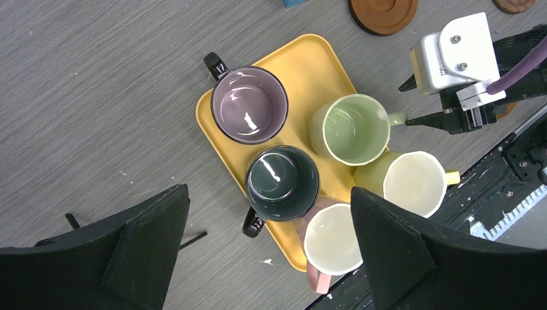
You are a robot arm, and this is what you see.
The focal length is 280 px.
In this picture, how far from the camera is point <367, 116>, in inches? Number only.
14.9

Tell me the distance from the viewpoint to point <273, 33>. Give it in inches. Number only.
16.0

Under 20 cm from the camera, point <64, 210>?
No

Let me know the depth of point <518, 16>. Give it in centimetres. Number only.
46.3

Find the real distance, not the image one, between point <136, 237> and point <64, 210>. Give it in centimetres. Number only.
37.7

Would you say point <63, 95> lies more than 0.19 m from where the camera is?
Yes

